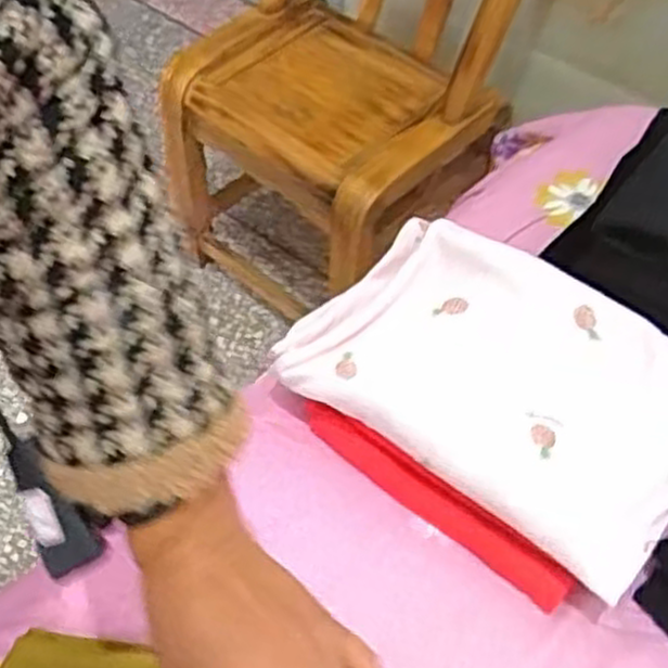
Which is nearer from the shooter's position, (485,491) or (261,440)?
(485,491)

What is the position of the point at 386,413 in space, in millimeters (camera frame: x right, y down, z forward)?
(34, 53, 568)

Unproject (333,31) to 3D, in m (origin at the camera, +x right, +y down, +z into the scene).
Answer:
(-0.005, -0.410, 1.223)

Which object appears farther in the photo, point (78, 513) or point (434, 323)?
point (434, 323)

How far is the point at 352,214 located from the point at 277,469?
1.620 feet

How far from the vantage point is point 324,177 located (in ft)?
3.523

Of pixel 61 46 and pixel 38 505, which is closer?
pixel 61 46

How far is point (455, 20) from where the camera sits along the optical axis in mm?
1260

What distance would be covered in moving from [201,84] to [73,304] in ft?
2.960

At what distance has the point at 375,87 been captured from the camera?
116.1cm

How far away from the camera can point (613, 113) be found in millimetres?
831

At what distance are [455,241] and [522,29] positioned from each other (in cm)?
80.3

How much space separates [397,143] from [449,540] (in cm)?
65.0

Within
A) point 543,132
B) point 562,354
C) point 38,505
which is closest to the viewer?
point 38,505

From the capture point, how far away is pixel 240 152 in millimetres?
1144

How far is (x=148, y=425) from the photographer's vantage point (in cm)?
34.7

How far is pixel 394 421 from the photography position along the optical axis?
0.567m

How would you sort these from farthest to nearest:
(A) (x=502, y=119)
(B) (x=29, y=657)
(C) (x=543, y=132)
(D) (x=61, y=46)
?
(A) (x=502, y=119), (C) (x=543, y=132), (B) (x=29, y=657), (D) (x=61, y=46)

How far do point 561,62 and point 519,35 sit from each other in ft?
0.256

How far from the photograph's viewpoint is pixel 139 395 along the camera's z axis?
345 millimetres

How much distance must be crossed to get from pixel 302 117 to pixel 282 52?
5.16 inches

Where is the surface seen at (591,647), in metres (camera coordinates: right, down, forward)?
(0.161, 0.198, 0.542)

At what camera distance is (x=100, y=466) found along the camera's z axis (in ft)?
1.135
